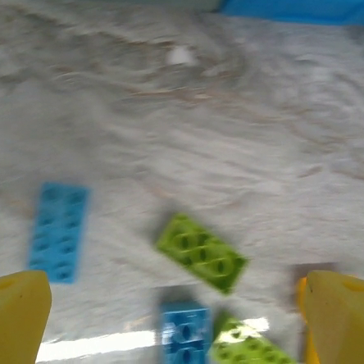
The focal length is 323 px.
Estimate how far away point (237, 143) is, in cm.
26.6
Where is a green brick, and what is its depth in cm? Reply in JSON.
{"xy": [201, 252], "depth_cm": 22.9}
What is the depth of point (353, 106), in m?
0.298
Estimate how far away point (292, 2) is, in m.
0.238
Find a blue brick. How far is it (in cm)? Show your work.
Position in the image: (59, 231)
Opposite edges: (33, 229), (81, 236)
Apparent size = sqrt((81 - 33)**2 + (236 - 229)**2) = 49 px
Actual size ~ 3.1 cm
Distance = focal length * actual size / apparent size = 323 * 3.1 / 49 = 20.4 cm
